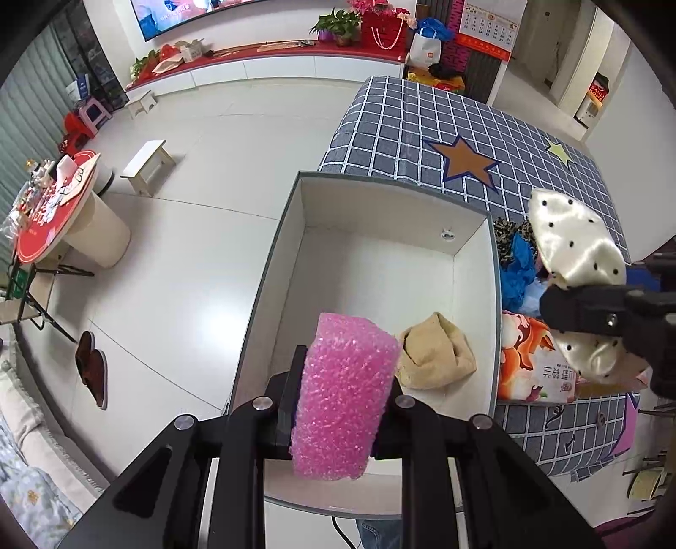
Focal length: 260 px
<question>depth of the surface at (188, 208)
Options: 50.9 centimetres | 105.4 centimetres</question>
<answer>105.4 centimetres</answer>
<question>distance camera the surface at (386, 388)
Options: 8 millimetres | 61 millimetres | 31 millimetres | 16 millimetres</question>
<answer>61 millimetres</answer>
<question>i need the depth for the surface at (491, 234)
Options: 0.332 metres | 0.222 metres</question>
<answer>0.222 metres</answer>
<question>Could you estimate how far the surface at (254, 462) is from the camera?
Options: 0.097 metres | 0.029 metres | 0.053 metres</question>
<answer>0.053 metres</answer>
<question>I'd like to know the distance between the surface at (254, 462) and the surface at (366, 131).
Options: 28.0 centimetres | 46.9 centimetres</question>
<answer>46.9 centimetres</answer>
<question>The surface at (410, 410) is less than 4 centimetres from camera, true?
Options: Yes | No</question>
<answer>No</answer>
